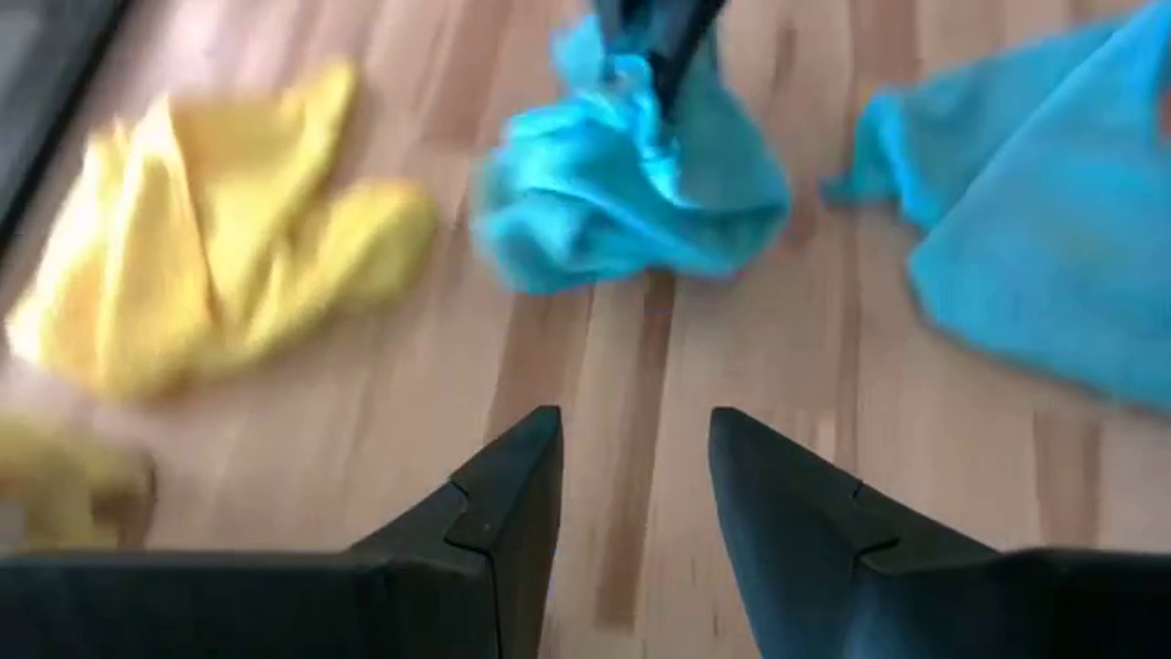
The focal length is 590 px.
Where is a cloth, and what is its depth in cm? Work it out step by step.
Pixel: (624, 191)
Opposite edges: (617, 55), (636, 272)
Span in the image = √((636 - 617)² + (272 - 55)²) = 218 px
Real span ≈ 10.0 cm
Depth = focal length · real span / span in the image = 590 · 10.0 / 218 = 27.1 cm
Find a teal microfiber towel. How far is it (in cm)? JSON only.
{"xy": [1014, 152], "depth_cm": 31.8}
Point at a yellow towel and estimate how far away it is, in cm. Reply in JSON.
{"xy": [205, 257], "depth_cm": 32.9}
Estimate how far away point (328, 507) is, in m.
0.302
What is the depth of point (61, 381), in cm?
33.4
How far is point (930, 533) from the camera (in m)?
0.062
